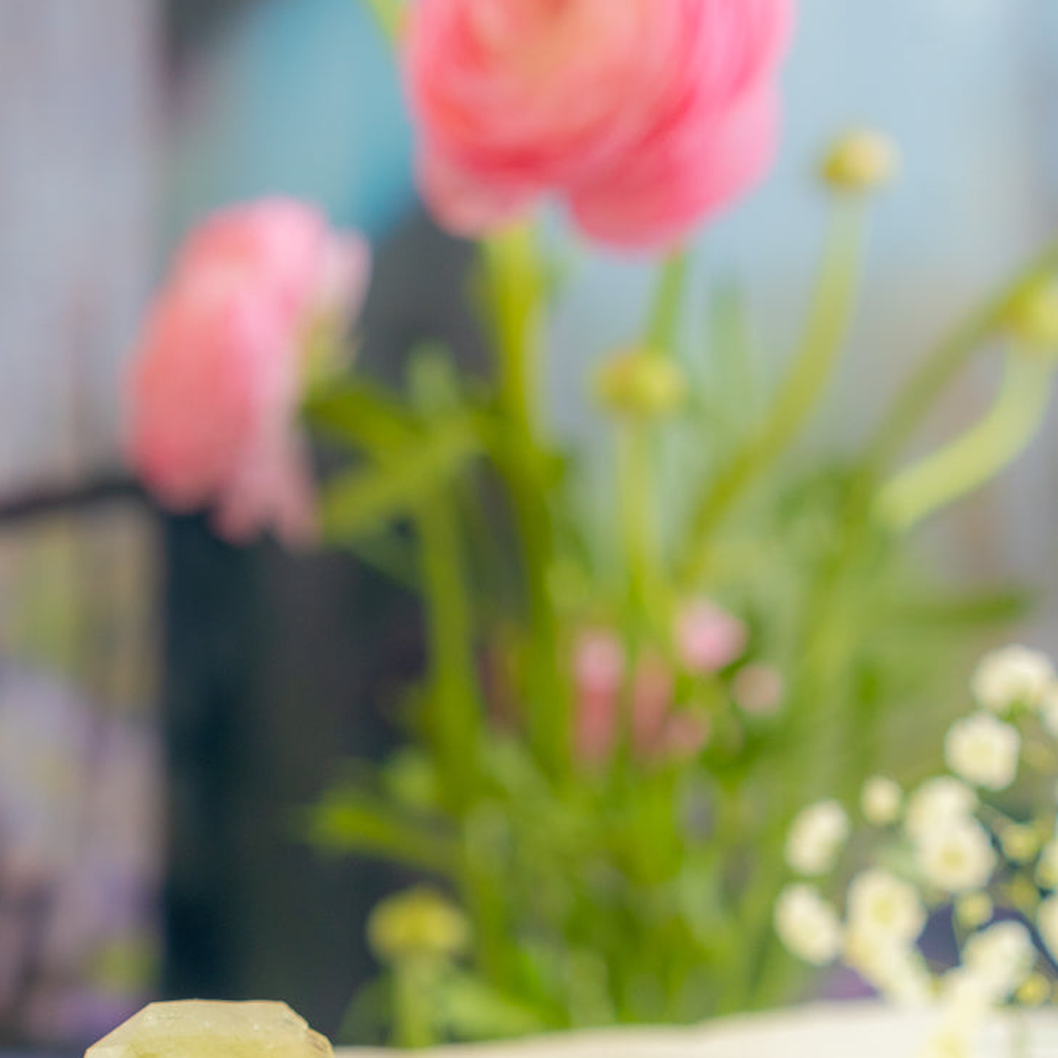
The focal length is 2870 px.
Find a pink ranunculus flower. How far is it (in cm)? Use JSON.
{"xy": [601, 45], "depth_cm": 46.6}
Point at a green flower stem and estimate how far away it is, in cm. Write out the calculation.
Pixel: (526, 453)
Endpoints: (509, 226), (549, 758)
Size in pixels = sqrt((549 - 509)^2 + (758 - 226)^2) = 534 px
Physical size: about 9.6 cm
Depth = focal length * physical size / size in pixels = 2870 * 9.6 / 534 = 51.6 cm
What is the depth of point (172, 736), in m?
0.617
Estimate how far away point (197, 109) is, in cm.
62.4
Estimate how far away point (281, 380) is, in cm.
51.9
